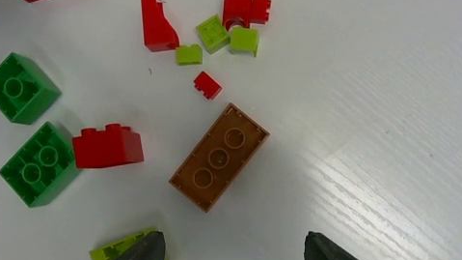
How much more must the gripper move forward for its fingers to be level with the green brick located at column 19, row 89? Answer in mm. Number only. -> 130
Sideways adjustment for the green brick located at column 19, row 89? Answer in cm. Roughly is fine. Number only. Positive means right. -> -14
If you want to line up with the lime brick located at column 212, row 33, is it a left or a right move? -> left
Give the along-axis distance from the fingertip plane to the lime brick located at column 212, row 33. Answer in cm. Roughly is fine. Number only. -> 14
